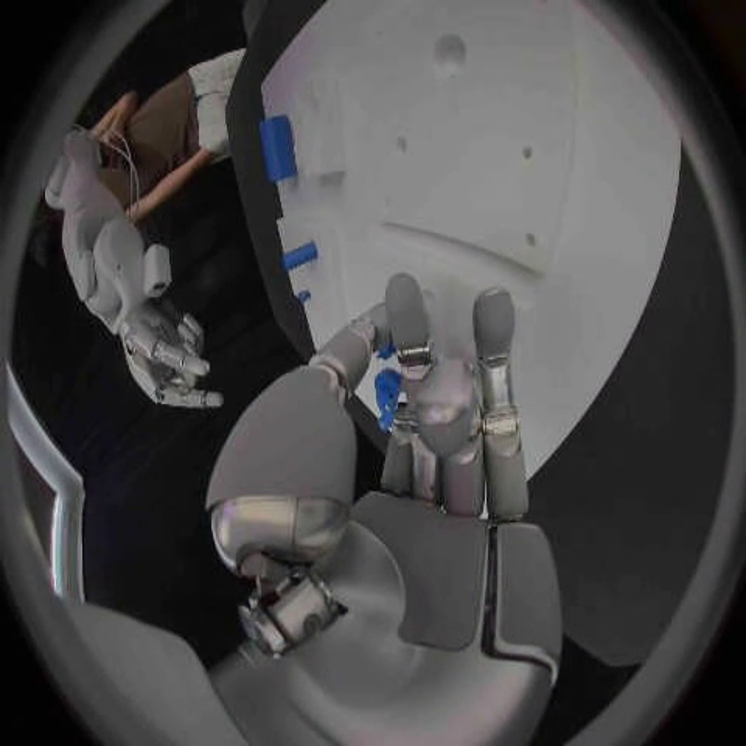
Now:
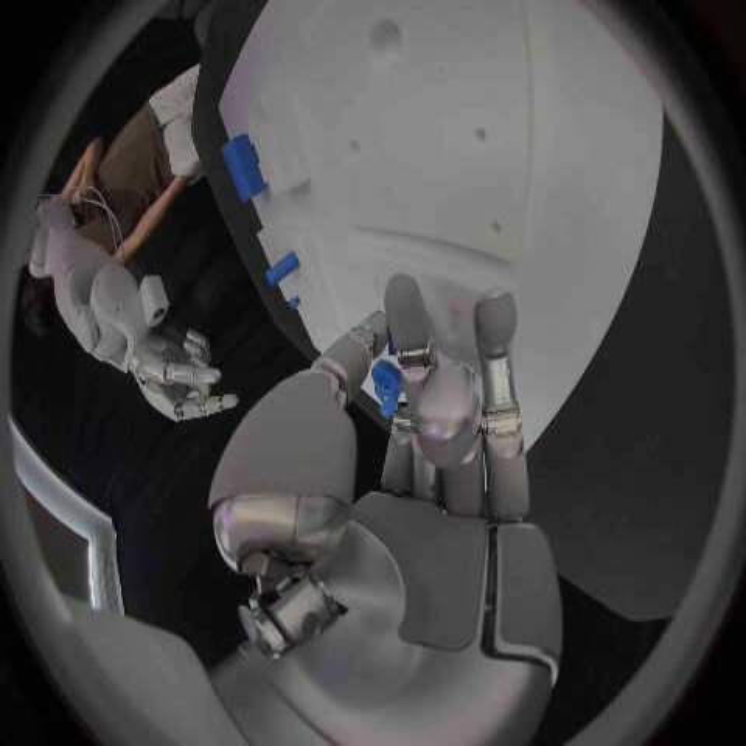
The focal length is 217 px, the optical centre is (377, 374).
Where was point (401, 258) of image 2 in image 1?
[428, 262]
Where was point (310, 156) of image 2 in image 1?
[349, 147]
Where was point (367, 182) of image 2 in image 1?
[406, 180]
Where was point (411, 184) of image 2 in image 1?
[451, 187]
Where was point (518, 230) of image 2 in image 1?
[549, 245]
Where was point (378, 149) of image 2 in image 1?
[423, 150]
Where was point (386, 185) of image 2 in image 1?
[425, 185]
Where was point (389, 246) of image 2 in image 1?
[417, 248]
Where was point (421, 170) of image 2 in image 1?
[464, 175]
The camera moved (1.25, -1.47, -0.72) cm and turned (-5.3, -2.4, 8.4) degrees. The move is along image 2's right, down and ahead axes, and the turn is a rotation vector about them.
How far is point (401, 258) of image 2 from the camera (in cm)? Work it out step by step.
Match in image 1: (428, 262)
Lens distortion: too large to triangulate
Estimated depth ~ 12.7 cm
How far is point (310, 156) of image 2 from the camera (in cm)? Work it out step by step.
Match in image 1: (349, 147)
Lens distortion: too large to triangulate
Estimated depth ~ 12.0 cm
